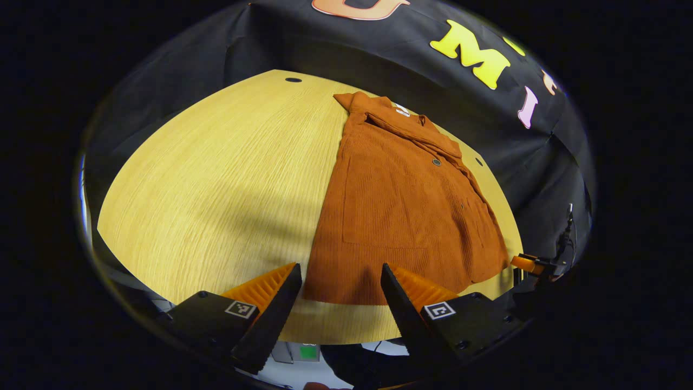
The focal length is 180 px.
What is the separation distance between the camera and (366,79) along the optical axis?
0.46 meters

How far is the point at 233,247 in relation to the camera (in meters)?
0.12

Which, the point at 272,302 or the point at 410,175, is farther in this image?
the point at 410,175

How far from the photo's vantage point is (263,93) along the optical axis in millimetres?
286

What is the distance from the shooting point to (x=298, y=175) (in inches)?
7.62

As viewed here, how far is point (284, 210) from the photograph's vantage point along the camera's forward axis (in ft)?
0.53

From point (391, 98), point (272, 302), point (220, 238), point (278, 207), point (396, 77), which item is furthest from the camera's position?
point (391, 98)

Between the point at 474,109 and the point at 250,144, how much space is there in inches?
30.72

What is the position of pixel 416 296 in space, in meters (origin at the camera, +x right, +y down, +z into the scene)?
(0.045, 0.070, 0.087)

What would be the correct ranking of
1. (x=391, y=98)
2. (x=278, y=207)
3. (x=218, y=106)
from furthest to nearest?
(x=391, y=98), (x=218, y=106), (x=278, y=207)

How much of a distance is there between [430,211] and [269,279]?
0.22 m

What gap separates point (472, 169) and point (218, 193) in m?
0.67

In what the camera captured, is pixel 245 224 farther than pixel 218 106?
No

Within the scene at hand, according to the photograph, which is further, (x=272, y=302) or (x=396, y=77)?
(x=396, y=77)

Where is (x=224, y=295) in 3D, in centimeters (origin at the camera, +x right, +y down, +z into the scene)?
(-7.7, 6.9, 7.3)

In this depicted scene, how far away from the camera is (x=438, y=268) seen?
17.8cm

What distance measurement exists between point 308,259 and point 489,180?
73.3 centimetres

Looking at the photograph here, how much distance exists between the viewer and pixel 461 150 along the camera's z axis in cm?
54.6

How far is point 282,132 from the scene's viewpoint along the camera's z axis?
22.7 centimetres

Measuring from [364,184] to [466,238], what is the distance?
19.2 centimetres

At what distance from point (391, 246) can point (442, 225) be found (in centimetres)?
10.4

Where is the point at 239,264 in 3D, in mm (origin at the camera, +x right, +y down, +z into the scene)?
(-90, 62, 117)

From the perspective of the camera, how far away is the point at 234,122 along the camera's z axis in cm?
20.7
